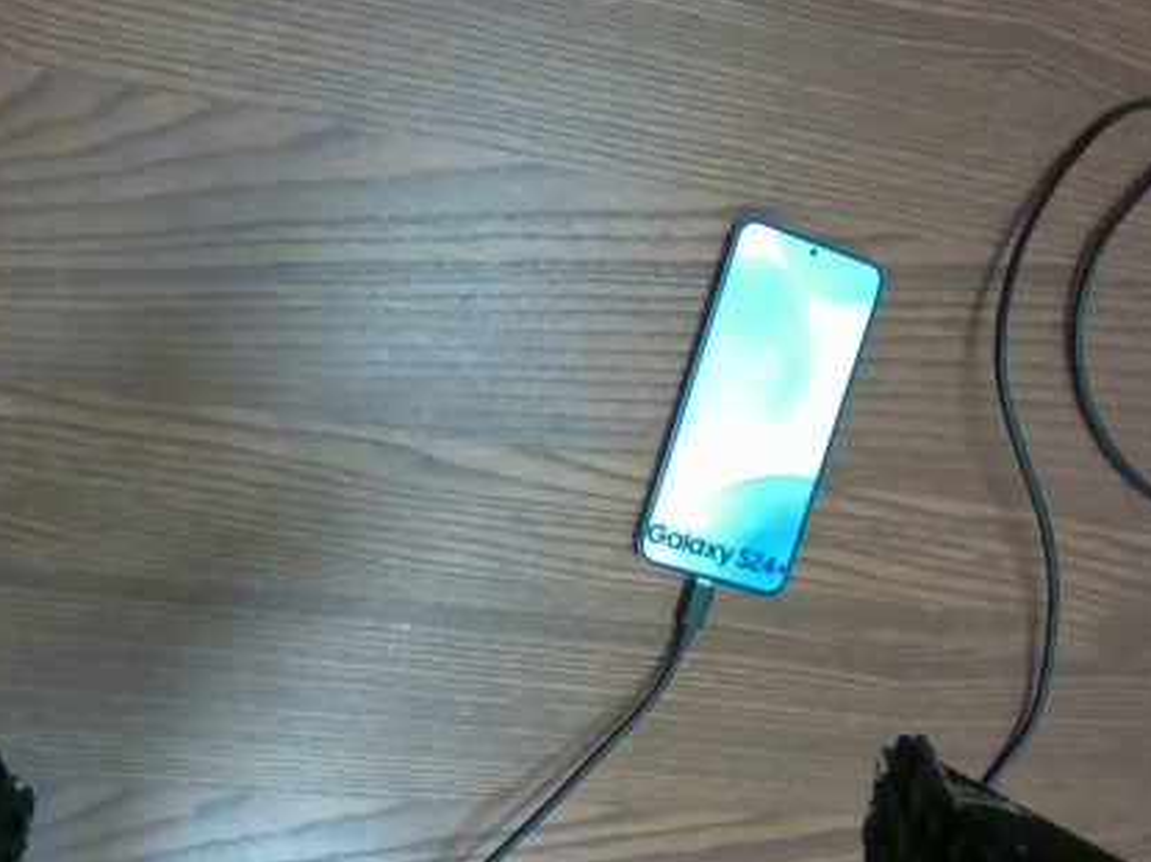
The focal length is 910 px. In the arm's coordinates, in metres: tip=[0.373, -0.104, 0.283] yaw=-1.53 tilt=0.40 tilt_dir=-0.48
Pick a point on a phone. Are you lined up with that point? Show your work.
Phone: pixel (797, 289)
Spot straight below the gripper: (311, 486)
Gap right in the picture ~ 0.213 m
Gap up in the picture ~ 0.085 m
Picture right, in the arm's axes = (cos(yaw), sin(yaw)) = (cos(-1.53), sin(-1.53)) = (0.041, -0.999)
Picture up, in the arm's axes = (-sin(yaw), cos(yaw)) = (0.999, 0.041)
Move = gap right * picture right + gap up * picture up = 0.213 * (0.041, -0.999) + 0.085 * (0.999, 0.041) = (0.094, -0.209) m
Target = tip + move = (0.373, -0.104) + (0.094, -0.209) = (0.467, -0.313) m
Distance to move = sqrt(0.094**2 + (-0.209)**2) = 0.229 m
Lined up (within 0.02 m)? 0.229 >= 0.02, so no
